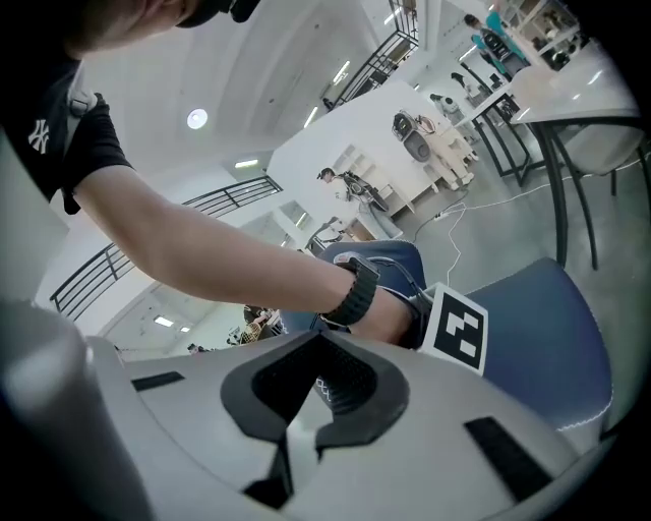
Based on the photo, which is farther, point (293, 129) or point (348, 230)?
point (293, 129)

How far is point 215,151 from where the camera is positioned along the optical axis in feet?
12.481

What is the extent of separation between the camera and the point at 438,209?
6.261ft

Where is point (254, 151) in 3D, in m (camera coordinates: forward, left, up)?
(4.895, 2.596, 4.013)

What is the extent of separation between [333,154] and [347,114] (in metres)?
0.981

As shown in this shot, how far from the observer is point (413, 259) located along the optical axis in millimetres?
399

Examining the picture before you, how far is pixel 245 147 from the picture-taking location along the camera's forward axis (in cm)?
467.5

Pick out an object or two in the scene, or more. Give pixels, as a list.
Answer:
- chair (549, 327)

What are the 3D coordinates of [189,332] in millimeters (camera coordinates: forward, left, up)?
(4808, 5556, -3164)

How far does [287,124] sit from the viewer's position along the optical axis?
6003mm

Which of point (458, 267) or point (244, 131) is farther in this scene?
point (244, 131)

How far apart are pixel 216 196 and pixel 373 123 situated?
4096 millimetres

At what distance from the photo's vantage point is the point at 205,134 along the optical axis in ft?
11.922

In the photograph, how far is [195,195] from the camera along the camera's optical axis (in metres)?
3.129

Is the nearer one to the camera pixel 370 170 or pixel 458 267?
pixel 458 267

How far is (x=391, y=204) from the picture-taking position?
3.395m

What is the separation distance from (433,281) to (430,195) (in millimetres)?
2446

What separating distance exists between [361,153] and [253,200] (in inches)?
118.10
